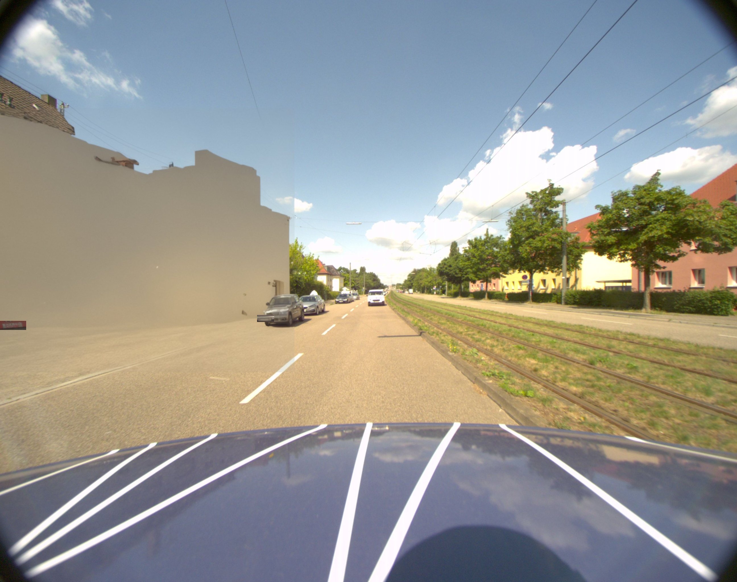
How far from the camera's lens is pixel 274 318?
11439 millimetres

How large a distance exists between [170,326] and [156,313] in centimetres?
87

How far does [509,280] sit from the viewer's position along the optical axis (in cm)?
4695

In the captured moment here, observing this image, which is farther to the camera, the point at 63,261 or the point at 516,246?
the point at 516,246

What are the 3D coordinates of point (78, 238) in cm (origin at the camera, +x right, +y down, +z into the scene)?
(-1298, -246, 1151)

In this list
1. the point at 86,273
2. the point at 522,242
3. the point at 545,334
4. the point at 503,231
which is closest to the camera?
the point at 545,334

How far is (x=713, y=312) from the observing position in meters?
15.2

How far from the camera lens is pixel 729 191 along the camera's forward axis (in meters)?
19.1

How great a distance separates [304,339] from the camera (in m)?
9.54

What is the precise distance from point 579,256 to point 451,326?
23.9 m

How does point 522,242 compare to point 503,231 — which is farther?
point 503,231

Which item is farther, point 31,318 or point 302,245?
point 302,245

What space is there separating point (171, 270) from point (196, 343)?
1071cm

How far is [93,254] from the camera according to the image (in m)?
12.1

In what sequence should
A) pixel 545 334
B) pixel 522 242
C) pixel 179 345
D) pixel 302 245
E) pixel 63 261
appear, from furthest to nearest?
pixel 302 245
pixel 522 242
pixel 63 261
pixel 545 334
pixel 179 345

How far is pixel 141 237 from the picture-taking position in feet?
48.1

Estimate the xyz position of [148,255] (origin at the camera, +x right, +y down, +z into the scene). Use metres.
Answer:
(-12.91, -2.22, 15.09)

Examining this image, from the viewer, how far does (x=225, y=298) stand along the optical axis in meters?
22.8

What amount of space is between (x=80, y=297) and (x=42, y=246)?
2.42 meters

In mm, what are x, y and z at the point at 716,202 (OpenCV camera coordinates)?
(25821, -6840, 19300)

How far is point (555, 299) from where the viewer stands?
97.9 feet

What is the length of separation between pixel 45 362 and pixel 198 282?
12728 mm

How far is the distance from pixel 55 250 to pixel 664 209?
34.4 metres
